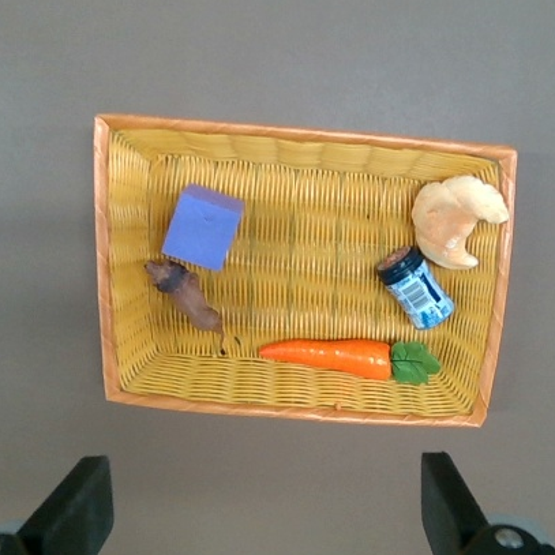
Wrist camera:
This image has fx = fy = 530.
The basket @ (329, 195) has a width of 39.2 centimeters.
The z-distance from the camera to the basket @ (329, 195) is 55.2 centimeters.
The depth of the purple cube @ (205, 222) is 49.3 centimeters.
